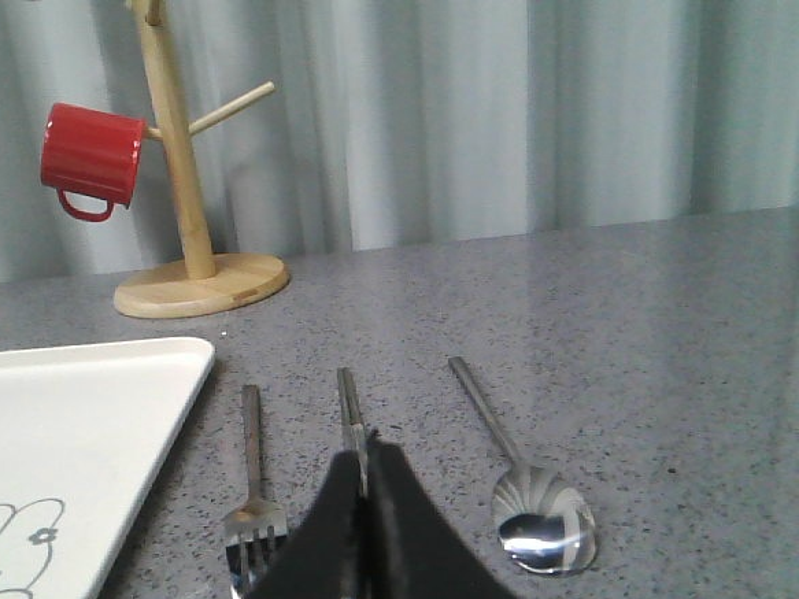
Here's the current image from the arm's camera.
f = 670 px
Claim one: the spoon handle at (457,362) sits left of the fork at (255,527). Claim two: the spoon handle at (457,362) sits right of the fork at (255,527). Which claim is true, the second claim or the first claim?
the second claim
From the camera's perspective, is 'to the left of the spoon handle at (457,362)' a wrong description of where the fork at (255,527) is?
no
